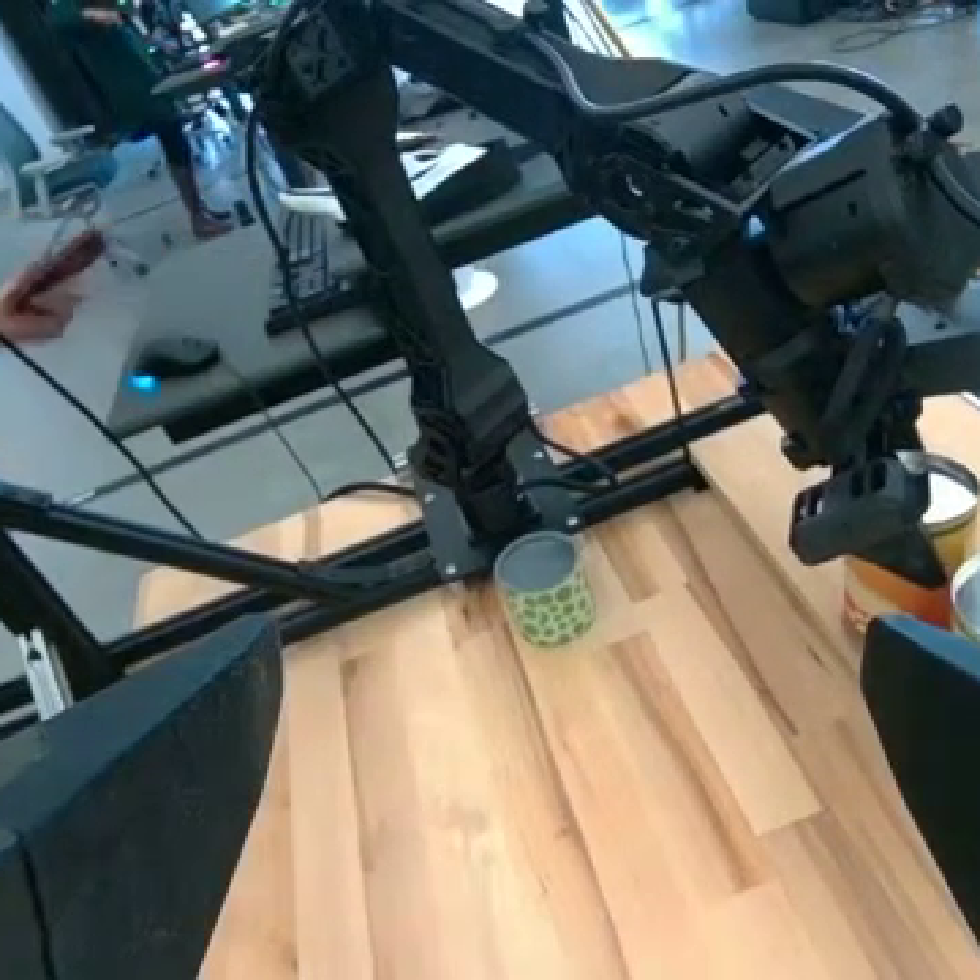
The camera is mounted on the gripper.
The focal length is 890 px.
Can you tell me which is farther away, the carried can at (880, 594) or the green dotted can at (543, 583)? The green dotted can is farther.
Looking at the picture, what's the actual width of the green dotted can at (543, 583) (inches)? The green dotted can at (543, 583): about 2in.
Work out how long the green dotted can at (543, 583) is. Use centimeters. It's 9cm long.
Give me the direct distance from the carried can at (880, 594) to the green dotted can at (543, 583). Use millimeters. That's roughly 231mm.
